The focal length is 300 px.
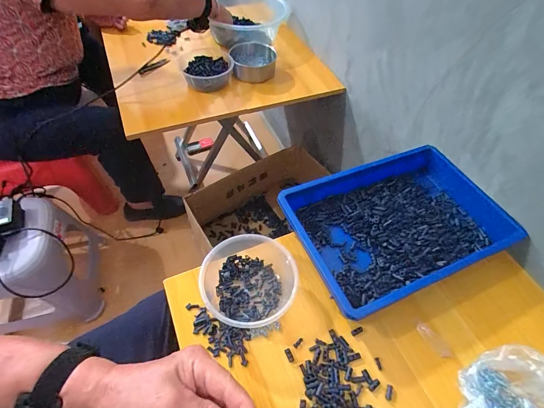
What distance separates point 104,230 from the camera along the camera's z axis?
1101 mm

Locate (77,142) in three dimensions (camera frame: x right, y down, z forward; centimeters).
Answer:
(-59.0, -18.8, 92.0)

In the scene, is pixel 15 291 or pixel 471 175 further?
pixel 15 291

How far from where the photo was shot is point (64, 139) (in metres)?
0.901

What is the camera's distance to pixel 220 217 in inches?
45.28

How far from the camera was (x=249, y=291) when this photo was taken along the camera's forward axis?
19.29 inches

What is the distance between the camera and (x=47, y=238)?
785 millimetres

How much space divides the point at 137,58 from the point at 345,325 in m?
1.176

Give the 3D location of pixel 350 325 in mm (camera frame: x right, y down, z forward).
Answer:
(122, 189, 472)

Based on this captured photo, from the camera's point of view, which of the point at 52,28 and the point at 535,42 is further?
the point at 52,28

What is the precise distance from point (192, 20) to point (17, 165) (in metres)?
0.681

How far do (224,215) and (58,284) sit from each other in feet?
1.792

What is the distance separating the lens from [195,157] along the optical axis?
1.407 meters

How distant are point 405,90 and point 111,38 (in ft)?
3.255

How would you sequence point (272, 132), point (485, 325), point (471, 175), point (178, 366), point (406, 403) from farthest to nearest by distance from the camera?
point (272, 132), point (471, 175), point (485, 325), point (406, 403), point (178, 366)

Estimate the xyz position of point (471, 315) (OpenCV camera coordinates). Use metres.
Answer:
(0.322, 0.181, 0.490)

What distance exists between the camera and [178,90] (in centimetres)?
85.0

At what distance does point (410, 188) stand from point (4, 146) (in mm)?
1086

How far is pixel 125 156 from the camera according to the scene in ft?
3.269

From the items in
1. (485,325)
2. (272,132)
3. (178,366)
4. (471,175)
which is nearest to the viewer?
(178,366)

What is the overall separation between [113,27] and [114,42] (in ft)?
0.227

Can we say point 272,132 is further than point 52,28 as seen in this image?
Yes

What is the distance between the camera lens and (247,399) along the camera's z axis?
0.260m
